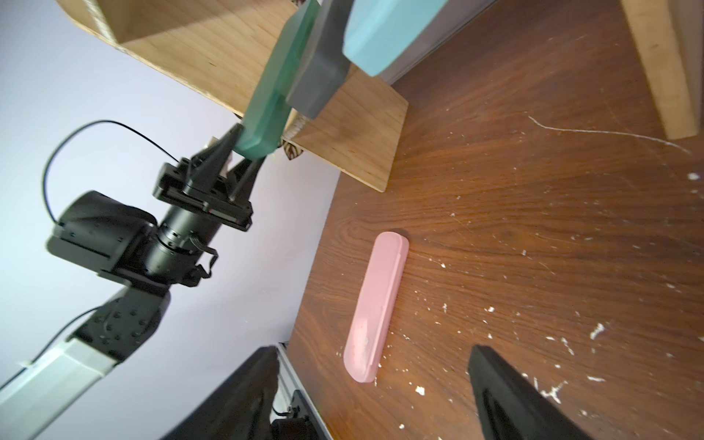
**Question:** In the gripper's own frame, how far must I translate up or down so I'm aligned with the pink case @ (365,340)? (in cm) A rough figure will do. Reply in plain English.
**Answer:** The up/down offset of the pink case @ (365,340) from the tool axis, in the end effector's frame, is 24 centimeters down.

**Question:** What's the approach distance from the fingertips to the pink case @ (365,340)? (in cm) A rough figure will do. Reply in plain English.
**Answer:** Projected onto the approach axis, the distance from the fingertips to the pink case @ (365,340) comes to 20 centimeters.

